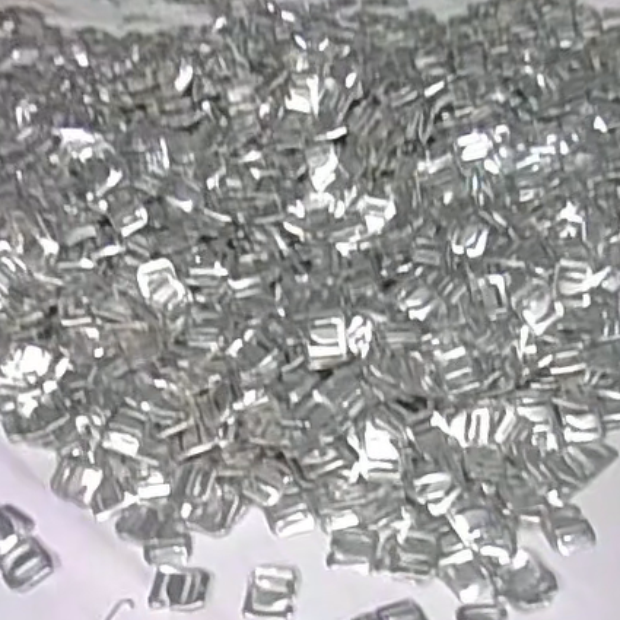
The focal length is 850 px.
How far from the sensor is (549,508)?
0.552m

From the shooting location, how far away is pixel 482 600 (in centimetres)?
50.7

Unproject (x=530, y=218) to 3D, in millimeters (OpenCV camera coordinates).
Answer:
(182, -75, 698)

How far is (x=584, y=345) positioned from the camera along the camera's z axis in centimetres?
62.3

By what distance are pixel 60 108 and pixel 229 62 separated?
188 millimetres

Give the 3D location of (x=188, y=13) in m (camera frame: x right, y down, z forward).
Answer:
(-0.148, -0.363, 1.108)

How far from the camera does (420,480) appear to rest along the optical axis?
555 mm

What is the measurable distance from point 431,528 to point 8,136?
612 mm

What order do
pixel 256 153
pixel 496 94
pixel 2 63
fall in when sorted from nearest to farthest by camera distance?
1. pixel 256 153
2. pixel 496 94
3. pixel 2 63

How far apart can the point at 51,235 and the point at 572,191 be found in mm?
443

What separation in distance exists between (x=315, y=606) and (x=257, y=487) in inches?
3.71

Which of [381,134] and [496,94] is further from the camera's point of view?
[496,94]

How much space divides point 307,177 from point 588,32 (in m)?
0.484

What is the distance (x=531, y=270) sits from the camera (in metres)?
0.648

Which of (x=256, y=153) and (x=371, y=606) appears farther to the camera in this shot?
(x=256, y=153)

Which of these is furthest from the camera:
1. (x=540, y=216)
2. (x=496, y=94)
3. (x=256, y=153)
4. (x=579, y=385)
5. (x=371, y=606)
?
(x=496, y=94)

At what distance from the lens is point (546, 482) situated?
56.6 cm

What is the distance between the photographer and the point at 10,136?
2.933ft

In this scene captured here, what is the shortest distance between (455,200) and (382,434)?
0.237m

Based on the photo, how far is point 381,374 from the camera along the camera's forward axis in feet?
1.876

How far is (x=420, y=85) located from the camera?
809 millimetres

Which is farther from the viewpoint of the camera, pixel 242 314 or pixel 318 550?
pixel 242 314

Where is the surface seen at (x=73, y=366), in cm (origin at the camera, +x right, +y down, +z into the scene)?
(-17.9, 4.4, 65.5)
